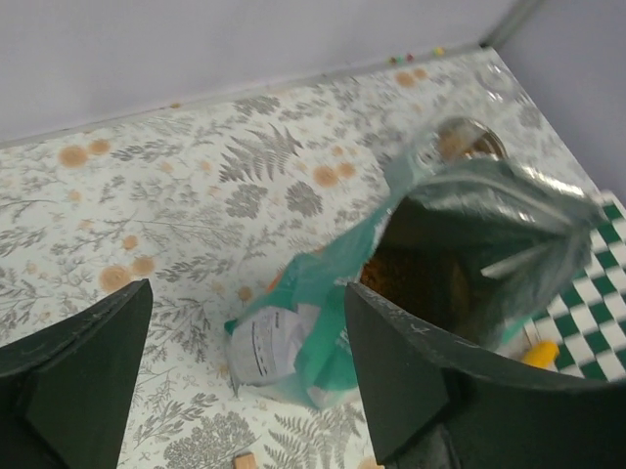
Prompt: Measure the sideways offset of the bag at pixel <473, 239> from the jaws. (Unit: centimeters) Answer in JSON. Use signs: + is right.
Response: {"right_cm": 15.9}

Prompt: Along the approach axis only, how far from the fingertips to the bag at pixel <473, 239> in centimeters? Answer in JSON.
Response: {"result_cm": 10.8}

